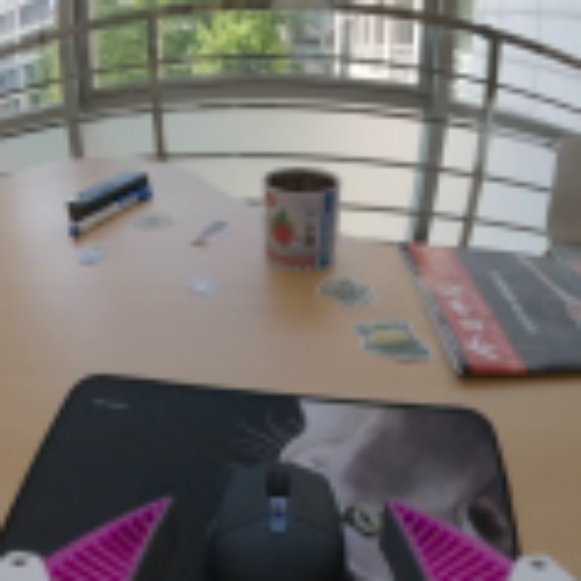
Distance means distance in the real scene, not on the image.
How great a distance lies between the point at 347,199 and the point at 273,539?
1717 millimetres

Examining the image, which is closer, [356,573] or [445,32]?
[356,573]

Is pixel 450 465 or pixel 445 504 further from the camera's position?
pixel 450 465

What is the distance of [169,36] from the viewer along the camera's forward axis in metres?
1.422

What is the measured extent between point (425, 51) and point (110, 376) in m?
1.679

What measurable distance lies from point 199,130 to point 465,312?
152.7 cm

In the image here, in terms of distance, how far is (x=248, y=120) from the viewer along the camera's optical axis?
5.301 ft

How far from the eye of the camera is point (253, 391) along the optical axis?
28.5 cm

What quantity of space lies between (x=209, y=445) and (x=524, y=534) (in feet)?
0.657

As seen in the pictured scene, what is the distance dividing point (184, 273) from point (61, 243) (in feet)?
0.636

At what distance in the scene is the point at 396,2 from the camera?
136.4 centimetres

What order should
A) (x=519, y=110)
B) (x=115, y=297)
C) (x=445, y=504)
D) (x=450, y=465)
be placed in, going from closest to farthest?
(x=445, y=504)
(x=450, y=465)
(x=115, y=297)
(x=519, y=110)

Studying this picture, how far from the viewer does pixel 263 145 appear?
1.669 m

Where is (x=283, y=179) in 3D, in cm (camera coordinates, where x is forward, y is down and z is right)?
(42.9, -11.3, -0.7)

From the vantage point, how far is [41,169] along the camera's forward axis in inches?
31.26

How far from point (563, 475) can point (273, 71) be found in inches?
65.03

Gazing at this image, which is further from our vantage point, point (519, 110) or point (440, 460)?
point (519, 110)

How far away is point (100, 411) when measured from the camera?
0.862 feet

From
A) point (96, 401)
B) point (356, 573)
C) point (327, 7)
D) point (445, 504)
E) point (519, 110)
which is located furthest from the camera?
point (519, 110)

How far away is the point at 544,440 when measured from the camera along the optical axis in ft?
0.828

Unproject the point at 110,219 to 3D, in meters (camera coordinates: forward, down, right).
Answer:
(0.533, -0.100, -0.236)

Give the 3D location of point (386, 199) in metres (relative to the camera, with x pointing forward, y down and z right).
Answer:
(1.782, -0.395, 0.407)

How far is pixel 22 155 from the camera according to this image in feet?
5.579
